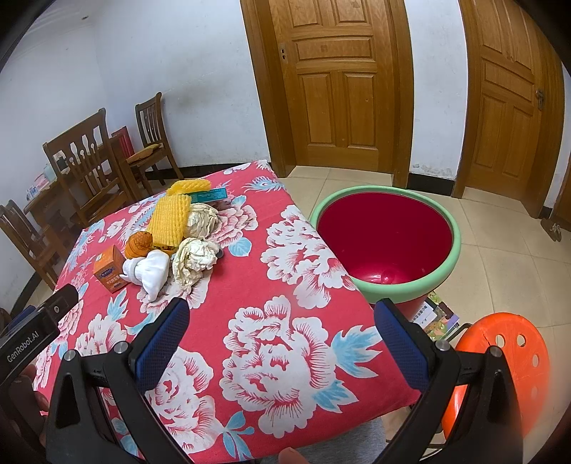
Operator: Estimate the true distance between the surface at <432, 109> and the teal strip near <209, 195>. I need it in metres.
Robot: Around 1.325 m, point to point.
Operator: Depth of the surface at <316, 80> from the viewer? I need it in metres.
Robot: About 1.234 m from the camera.
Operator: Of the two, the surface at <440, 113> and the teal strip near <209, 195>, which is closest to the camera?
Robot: The teal strip near <209, 195>, I think.
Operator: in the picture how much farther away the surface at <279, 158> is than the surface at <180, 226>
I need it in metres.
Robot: It's 1.268 m deeper.
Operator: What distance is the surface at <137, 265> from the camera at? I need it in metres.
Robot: 0.240 m from the camera.
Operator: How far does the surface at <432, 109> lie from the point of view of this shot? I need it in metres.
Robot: About 0.901 m from the camera.
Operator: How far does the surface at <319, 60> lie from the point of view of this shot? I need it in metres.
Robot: 1.120 m or so.
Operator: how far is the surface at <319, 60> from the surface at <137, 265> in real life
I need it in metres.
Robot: About 1.579 m.
